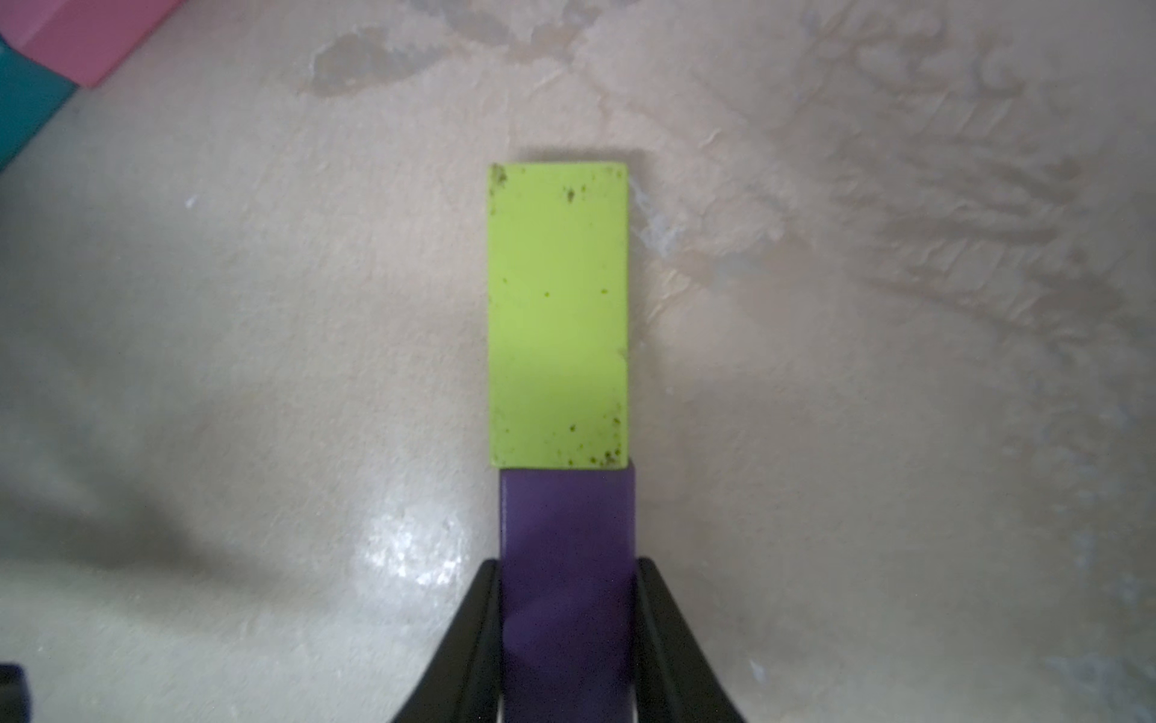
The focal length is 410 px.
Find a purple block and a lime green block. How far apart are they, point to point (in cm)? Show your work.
Purple block: at (568, 510), depth ≈ 8.6 cm
Lime green block: at (560, 229), depth ≈ 8.6 cm
Offset in the image plane ≈ 5.5 cm
Depth offset = 8.6 − 8.6 = 0.0 cm
Straight-line distance = √(offset in the image plane² + depth offset²) = √(5.5² + 0.0²) = 5.5 cm
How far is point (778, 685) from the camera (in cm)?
10.4
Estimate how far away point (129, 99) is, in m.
0.102
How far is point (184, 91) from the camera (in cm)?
10.2
